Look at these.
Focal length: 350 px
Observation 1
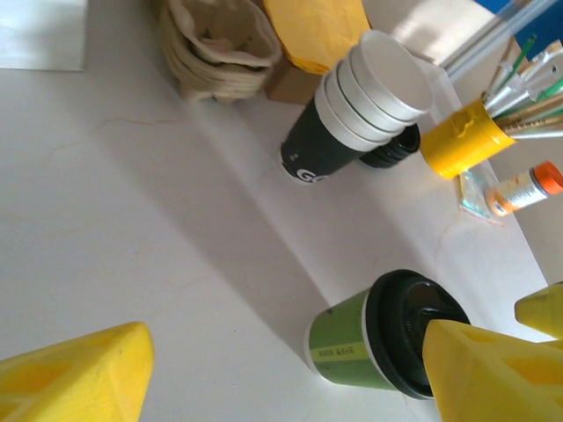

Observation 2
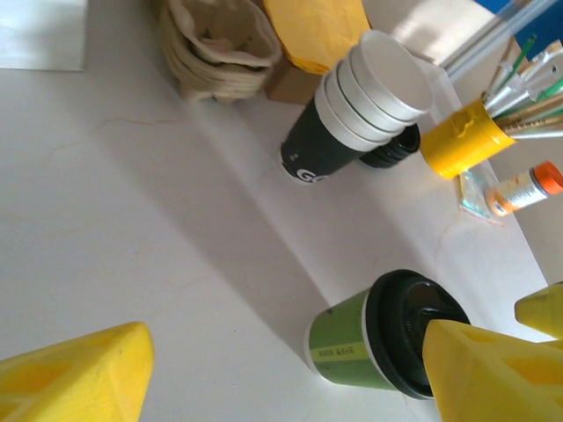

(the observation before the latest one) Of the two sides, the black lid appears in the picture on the right.
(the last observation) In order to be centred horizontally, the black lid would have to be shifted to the left.
